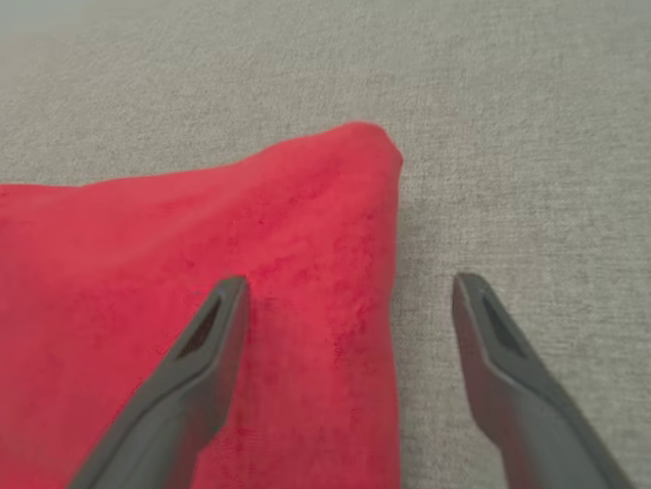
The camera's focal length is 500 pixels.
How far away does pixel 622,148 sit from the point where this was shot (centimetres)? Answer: 13.8 centimetres
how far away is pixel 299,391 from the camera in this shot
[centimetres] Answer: 10.9 centimetres
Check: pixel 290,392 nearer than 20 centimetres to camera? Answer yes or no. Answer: yes
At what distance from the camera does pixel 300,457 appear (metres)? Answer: 0.105 metres
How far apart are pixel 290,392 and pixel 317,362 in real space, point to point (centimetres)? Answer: 0.8 centimetres
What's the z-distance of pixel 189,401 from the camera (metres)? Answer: 0.077 metres
